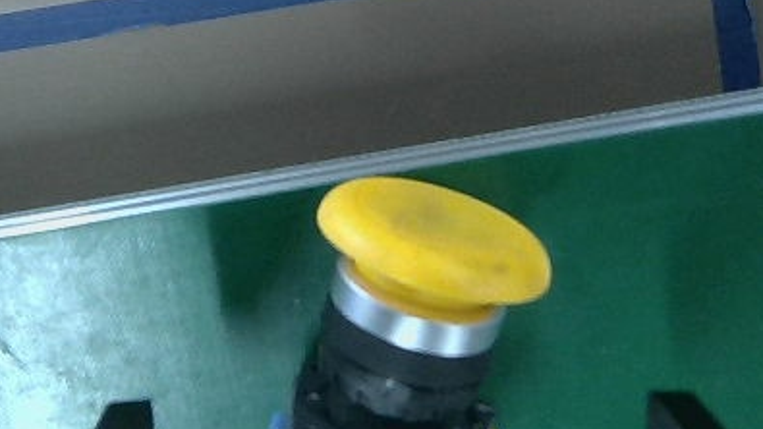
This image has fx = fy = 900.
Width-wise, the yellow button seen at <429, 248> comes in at 24 millimetres.
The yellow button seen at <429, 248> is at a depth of 150 millimetres.
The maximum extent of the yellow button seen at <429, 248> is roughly 42 millimetres.
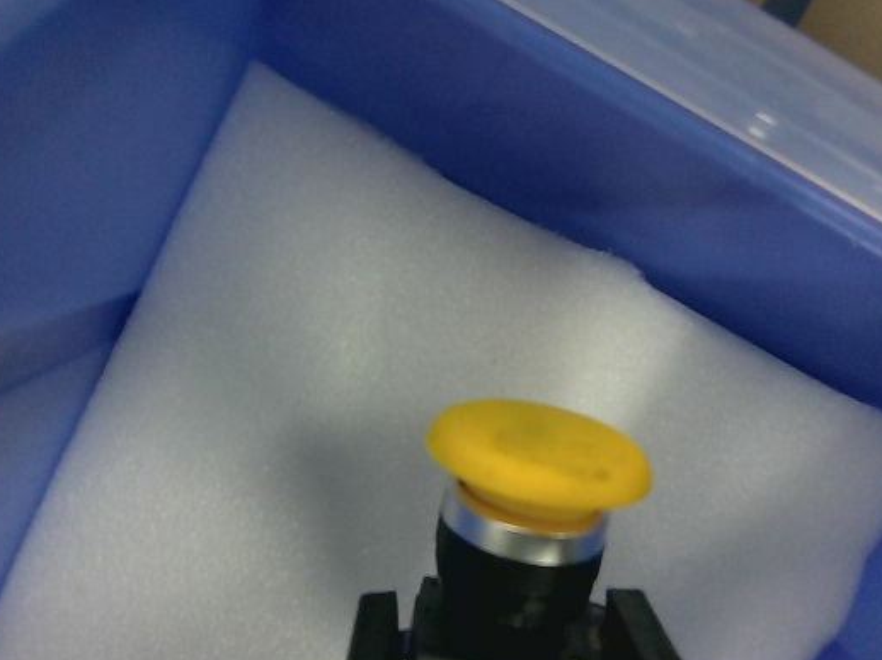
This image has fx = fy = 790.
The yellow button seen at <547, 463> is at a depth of 144 millimetres.
